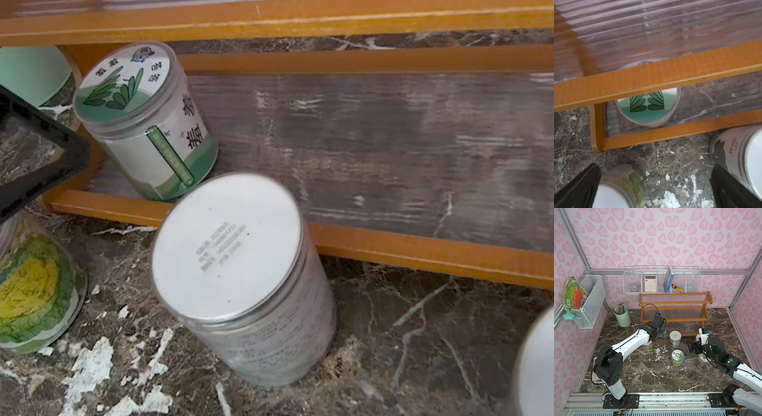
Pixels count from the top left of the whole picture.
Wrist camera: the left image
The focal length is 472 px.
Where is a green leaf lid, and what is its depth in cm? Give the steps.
Pixel: (138, 106)
Endpoints: (75, 109), (176, 61)
Size in pixels = sqrt((176 - 75)**2 + (109 - 61)**2) = 112 px
True size ~ 8.1 cm
Distance from the camera = focal length * true size / size in pixels = 472 * 8.1 / 112 = 34.1 cm
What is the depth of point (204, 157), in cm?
38.8
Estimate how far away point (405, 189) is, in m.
0.351
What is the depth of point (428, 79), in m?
0.402
